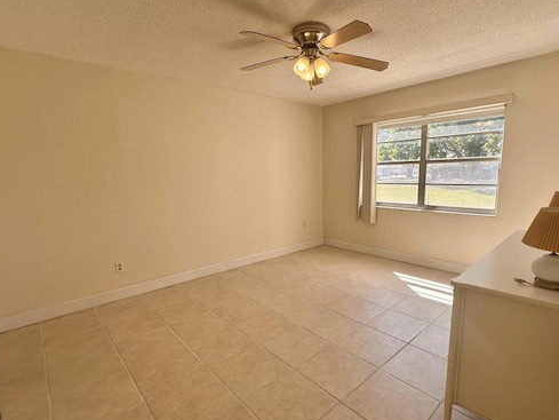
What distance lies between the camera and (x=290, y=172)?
4.65m

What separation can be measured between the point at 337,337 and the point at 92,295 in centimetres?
248

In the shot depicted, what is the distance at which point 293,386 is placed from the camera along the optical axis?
178 centimetres

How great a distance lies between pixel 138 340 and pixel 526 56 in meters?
4.39

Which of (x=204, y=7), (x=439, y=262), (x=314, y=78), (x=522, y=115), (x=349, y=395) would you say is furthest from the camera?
(x=439, y=262)

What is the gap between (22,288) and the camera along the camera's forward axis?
9.04 feet

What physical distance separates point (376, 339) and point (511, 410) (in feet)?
3.48

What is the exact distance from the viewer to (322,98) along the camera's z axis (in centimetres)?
442

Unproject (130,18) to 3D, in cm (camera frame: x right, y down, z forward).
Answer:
(-100, -130, 217)

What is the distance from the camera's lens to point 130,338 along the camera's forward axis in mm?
2449

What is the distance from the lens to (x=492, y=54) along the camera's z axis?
2.71 metres

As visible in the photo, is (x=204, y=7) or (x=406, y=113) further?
(x=406, y=113)

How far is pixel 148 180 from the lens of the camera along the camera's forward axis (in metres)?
3.34

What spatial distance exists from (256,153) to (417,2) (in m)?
2.66

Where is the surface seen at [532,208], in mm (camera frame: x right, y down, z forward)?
(2671, -10, 2883)

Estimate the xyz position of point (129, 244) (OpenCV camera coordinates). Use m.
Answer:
(-1.59, 0.38, 3.29)

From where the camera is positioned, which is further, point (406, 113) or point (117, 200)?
point (406, 113)

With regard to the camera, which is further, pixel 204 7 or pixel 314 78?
pixel 314 78

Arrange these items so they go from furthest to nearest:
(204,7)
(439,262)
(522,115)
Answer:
(439,262)
(522,115)
(204,7)

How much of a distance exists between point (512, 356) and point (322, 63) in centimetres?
211

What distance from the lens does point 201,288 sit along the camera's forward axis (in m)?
3.43

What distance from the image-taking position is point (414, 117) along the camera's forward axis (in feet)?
12.2

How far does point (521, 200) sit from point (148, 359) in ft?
12.5
